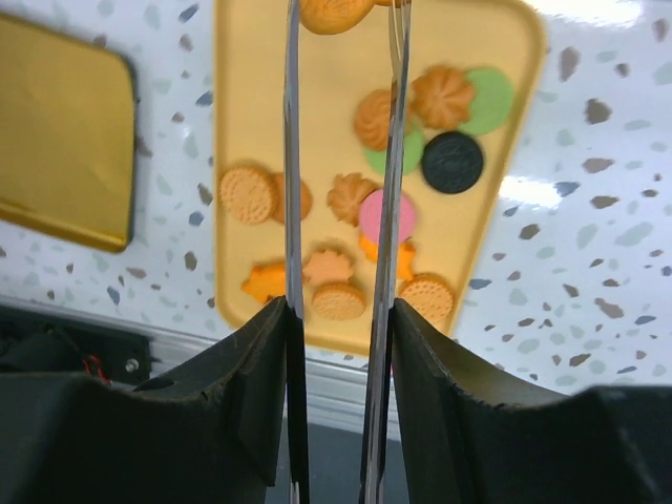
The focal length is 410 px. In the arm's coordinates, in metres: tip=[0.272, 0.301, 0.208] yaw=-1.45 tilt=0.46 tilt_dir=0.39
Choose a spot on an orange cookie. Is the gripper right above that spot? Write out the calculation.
Orange cookie: pixel (248, 194)
Where the gripper would land: (375, 178)
Gap right in the image ≈ -0.099 m
Gap up in the image ≈ -0.012 m
Image right, in the arm's axes = (cos(yaw), sin(yaw)) = (cos(-1.45), sin(-1.45)) = (0.121, -0.993)
Image up, in the arm's axes = (-sin(yaw), cos(yaw)) = (0.993, 0.121)
Move = gap right × image right + gap up × image up = -0.099 × (0.121, -0.993) + (-0.012) × (0.993, 0.121) = (-0.024, 0.097) m
Target = tip + move = (0.272, 0.301) + (-0.024, 0.097) = (0.248, 0.398) m
Length of the move = √((-0.024)² + 0.097²) = 0.100 m
Lined up (within 0.02 m)? 0.100 ≥ 0.02, so no
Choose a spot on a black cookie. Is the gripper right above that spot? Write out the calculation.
Black cookie: pixel (452, 162)
Where the gripper would land: (375, 178)
Gap right in the image ≈ 0.056 m
Gap up in the image ≈ 0.016 m
Image right, in the arm's axes = (cos(yaw), sin(yaw)) = (cos(-1.45), sin(-1.45)) = (0.121, -0.993)
Image up, in the arm's axes = (-sin(yaw), cos(yaw)) = (0.993, 0.121)
Move = gap right × image right + gap up × image up = 0.056 × (0.121, -0.993) + 0.016 × (0.993, 0.121) = (0.023, -0.054) m
Target = tip + move = (0.272, 0.301) + (0.023, -0.054) = (0.295, 0.247) m
Length of the move = √(0.023² + (-0.054)²) = 0.059 m
Lined up (within 0.02 m)? 0.059 ≥ 0.02, so no
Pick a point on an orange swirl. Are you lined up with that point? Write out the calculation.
Orange swirl: pixel (444, 95)
Where the gripper would land: (375, 178)
Gap right in the image ≈ 0.046 m
Gap up in the image ≈ 0.063 m
Image right, in the arm's axes = (cos(yaw), sin(yaw)) = (cos(-1.45), sin(-1.45)) = (0.121, -0.993)
Image up, in the arm's axes = (-sin(yaw), cos(yaw)) = (0.993, 0.121)
Move = gap right × image right + gap up × image up = 0.046 × (0.121, -0.993) + 0.063 × (0.993, 0.121) = (0.068, -0.038) m
Target = tip + move = (0.272, 0.301) + (0.068, -0.038) = (0.340, 0.263) m
Length of the move = √(0.068² + (-0.038)²) = 0.078 m
Lined up (within 0.02 m)? 0.078 ≥ 0.02, so no
